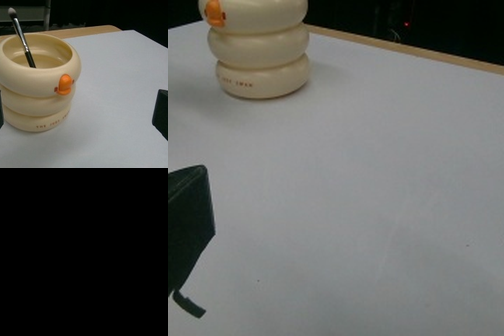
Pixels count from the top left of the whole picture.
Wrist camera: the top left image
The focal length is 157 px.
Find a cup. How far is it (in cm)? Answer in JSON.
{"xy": [35, 82], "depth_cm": 14.9}
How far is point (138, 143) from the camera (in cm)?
22.0
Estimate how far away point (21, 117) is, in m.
0.186
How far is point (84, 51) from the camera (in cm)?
39.8
